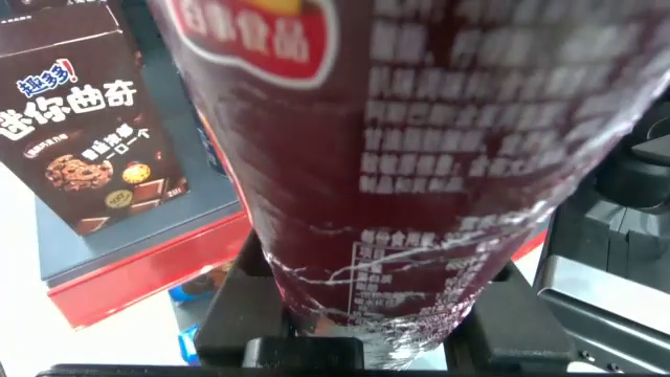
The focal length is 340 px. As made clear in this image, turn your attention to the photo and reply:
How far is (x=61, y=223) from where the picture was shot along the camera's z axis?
26.5 cm

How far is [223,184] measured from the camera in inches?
12.13
